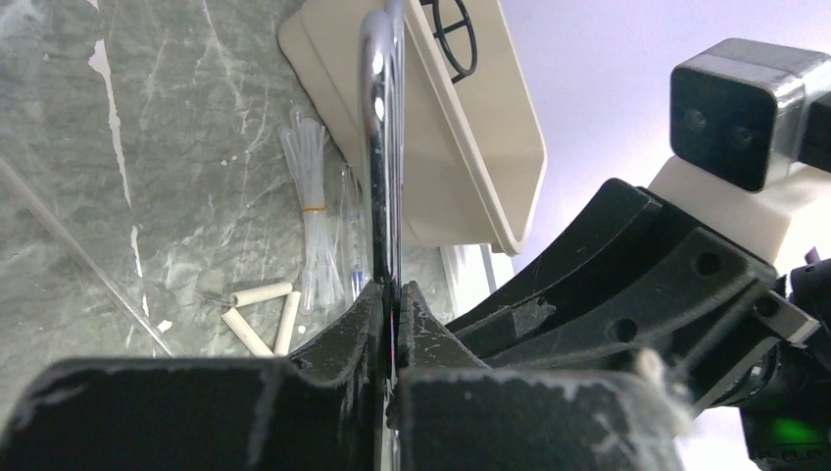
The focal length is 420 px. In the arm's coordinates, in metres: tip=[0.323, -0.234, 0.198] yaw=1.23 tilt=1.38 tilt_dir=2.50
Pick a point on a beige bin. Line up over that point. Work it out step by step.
Beige bin: at (474, 146)
Spot straight below the gripper: (135, 322)
Gap right in the picture ≈ 0.152 m
Gap up in the picture ≈ 0.147 m
Picture right, in the arm's axes = (cos(yaw), sin(yaw)) = (cos(1.23), sin(1.23)) = (0.334, 0.942)
Picture up, in the arm's axes = (-sin(yaw), cos(yaw)) = (-0.942, 0.334)
Move = gap right × picture right + gap up × picture up = 0.152 × (0.334, 0.942) + 0.147 × (-0.942, 0.334) = (-0.088, 0.192) m
Target = tip + move = (0.323, -0.234) + (-0.088, 0.192) = (0.235, -0.042) m
Distance to move = √((-0.088)² + 0.192²) = 0.211 m
Lined up before moving (within 0.02 m)? 0.211 ≥ 0.02, so no
